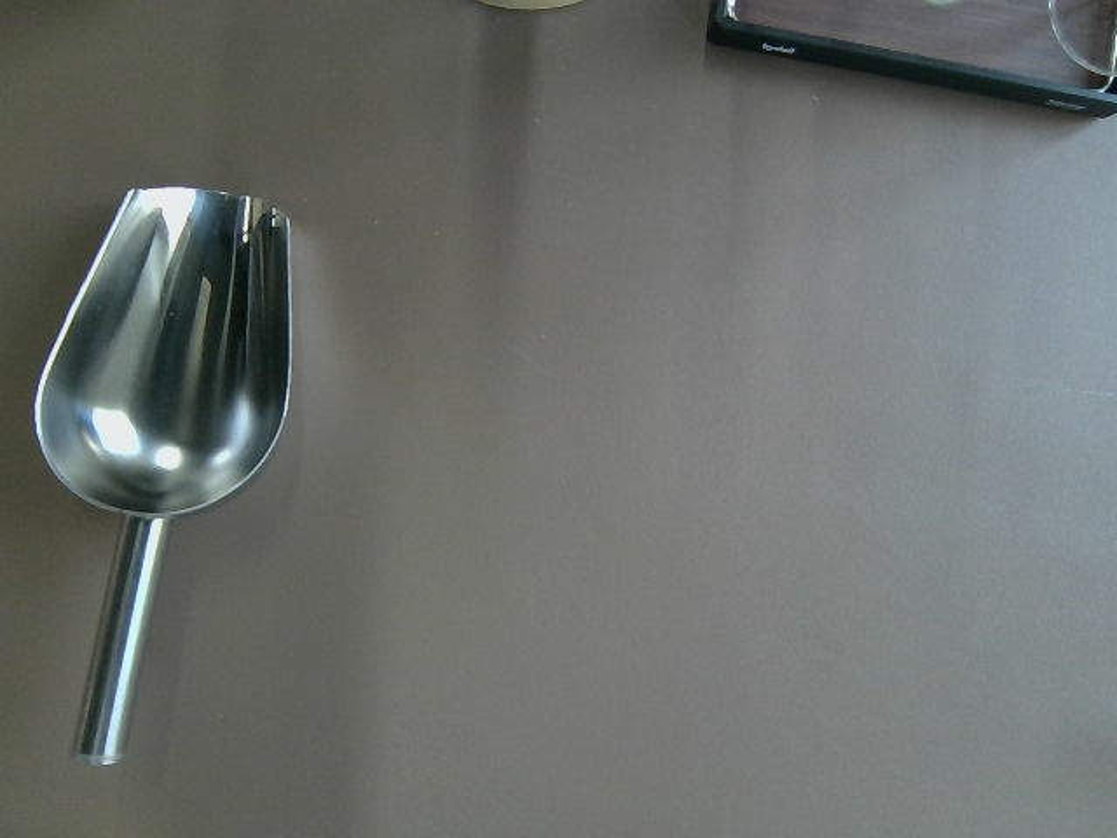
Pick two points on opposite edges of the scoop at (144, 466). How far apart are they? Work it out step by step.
Real size ≈ 7.8 cm
Opposite edges: (34, 416), (218, 500)
Apparent size = √((218 - 34)² + (500 - 416)²) = 202 px
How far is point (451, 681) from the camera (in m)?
0.371
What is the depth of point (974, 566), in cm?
39.3
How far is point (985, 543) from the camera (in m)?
0.394
